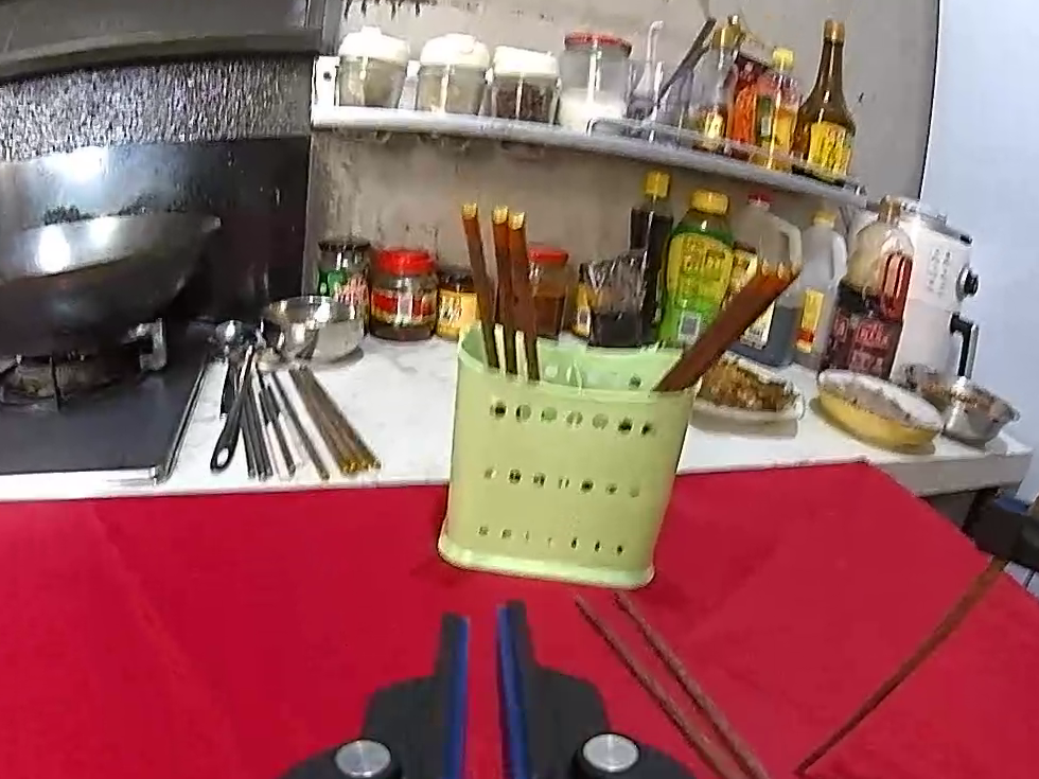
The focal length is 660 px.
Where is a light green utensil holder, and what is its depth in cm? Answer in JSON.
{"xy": [567, 460], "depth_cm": 37.6}
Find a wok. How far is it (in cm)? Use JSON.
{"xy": [78, 283], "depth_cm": 44.9}
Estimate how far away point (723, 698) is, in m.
0.32
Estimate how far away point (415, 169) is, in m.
0.79
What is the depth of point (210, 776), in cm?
25.1
